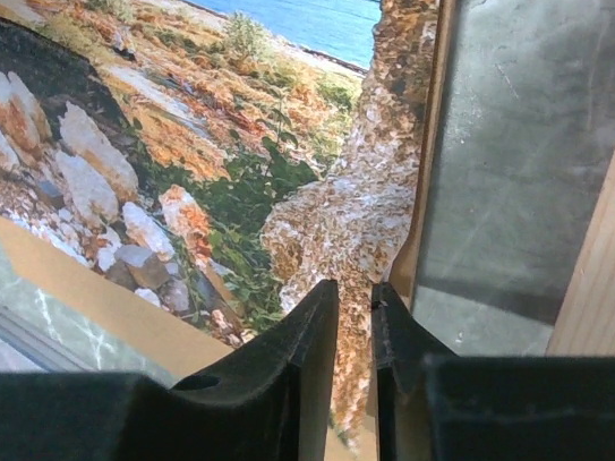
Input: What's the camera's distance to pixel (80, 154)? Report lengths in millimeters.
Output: Its depth is about 232mm.
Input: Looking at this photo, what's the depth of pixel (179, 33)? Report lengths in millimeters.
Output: 152mm, roughly.
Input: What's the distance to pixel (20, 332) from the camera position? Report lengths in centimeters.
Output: Its depth is about 50.1cm.
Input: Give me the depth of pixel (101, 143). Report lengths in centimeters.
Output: I'd estimate 21.6cm.
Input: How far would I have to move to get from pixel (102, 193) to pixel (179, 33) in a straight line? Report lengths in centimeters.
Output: roughly 11.1cm
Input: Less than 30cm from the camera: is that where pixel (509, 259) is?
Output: Yes
